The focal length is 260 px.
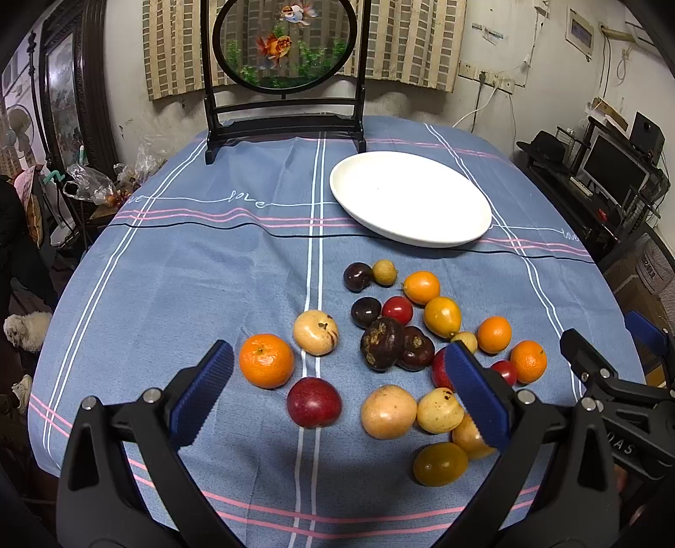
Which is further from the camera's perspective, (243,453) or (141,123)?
(141,123)

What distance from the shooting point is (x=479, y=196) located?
0.376 metres

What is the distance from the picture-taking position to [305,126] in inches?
20.81

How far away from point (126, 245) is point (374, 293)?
36.7 centimetres

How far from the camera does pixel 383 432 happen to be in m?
0.163

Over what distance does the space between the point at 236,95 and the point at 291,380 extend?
1.264 meters

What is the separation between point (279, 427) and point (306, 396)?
46 millimetres

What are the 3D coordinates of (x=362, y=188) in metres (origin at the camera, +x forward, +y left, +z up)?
(0.401, -0.041, 0.127)

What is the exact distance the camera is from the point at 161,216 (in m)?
0.339

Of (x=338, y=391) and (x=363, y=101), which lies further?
(x=363, y=101)

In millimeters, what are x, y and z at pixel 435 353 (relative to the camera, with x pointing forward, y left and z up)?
(227, -94, -83)

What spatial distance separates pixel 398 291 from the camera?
0.279 m

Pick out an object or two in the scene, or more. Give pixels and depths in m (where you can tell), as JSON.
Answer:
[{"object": "empty white plate", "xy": [411, 198], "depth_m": 0.394}, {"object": "white dog", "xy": [28, 331]}, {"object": "blue cloth", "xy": [203, 295], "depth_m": 0.257}]

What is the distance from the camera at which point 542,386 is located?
19.2cm

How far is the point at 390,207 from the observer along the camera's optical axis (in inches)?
14.75

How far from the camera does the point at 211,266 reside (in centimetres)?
28.4

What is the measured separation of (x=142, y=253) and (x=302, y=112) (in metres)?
1.052

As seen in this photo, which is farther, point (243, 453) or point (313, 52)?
point (313, 52)
